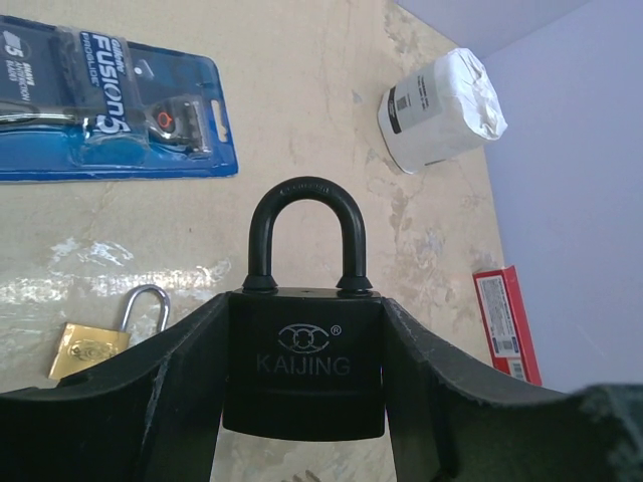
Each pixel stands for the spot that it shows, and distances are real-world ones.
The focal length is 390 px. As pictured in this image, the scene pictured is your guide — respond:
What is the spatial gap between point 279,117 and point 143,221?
16.9cm

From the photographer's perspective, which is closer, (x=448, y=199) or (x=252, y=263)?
(x=252, y=263)

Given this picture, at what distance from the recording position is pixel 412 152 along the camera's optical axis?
0.472 m

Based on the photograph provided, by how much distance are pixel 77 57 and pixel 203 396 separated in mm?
234

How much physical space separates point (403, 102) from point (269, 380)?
0.406 meters

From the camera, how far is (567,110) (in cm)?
65.0

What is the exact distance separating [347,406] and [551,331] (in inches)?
26.52

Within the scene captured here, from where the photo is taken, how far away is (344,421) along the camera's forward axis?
0.124m

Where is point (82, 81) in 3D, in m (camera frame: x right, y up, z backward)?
(-0.150, 0.099, -0.236)

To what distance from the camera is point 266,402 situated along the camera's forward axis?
125 millimetres

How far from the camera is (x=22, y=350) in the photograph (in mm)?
214

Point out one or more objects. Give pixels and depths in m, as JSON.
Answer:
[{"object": "black padlock", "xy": [301, 351], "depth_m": 0.125}]

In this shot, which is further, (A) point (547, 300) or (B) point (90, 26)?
(A) point (547, 300)

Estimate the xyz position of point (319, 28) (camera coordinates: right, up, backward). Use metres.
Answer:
(-0.009, 0.244, -0.441)

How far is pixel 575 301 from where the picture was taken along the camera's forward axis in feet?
2.118

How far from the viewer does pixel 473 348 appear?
0.552 m

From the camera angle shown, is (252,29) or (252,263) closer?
(252,263)

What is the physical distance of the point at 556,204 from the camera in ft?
2.177
